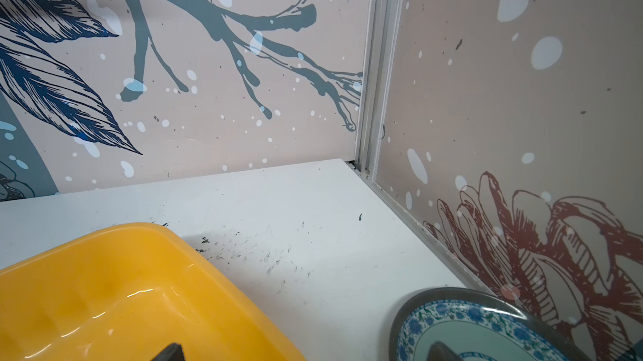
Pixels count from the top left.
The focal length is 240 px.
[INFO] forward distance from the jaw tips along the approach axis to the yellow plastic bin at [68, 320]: 8.4 cm
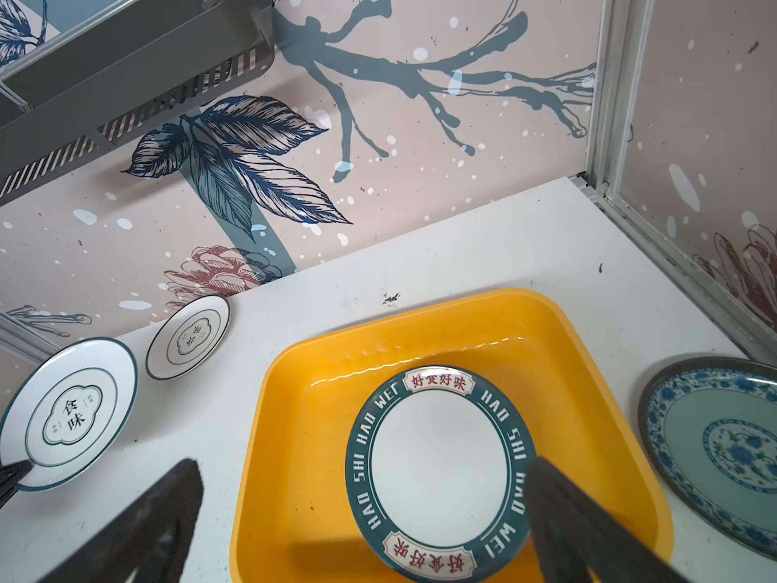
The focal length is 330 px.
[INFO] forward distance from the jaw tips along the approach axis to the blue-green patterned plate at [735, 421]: 14.7 cm
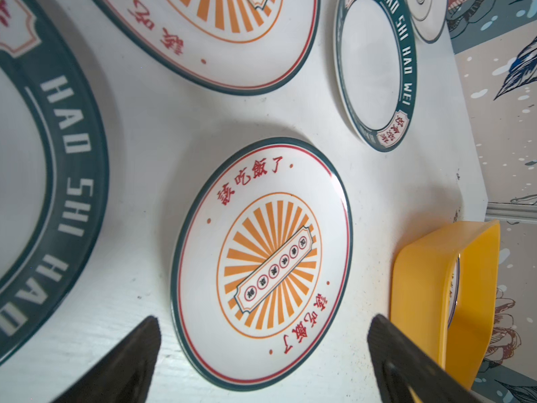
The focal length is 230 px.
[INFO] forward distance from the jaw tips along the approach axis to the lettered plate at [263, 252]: 8.2 cm
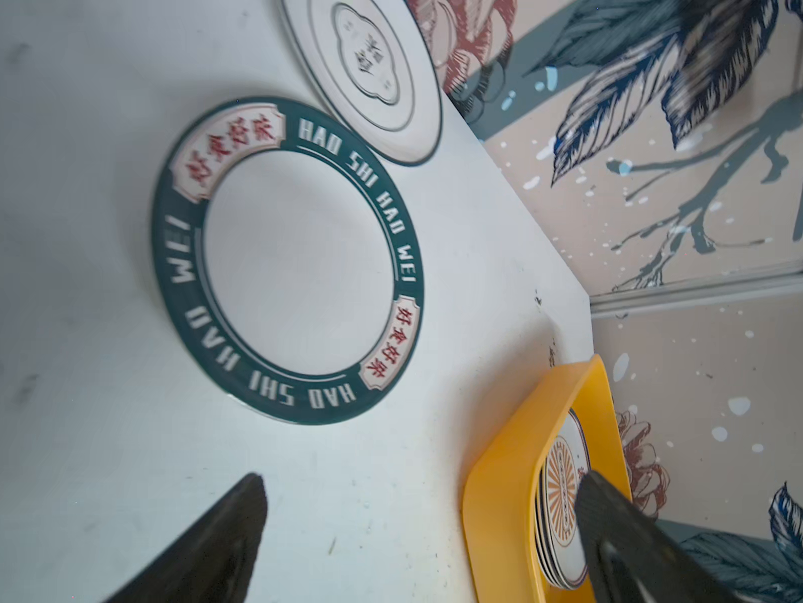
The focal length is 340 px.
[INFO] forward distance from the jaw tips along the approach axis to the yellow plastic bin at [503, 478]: 11.9 cm
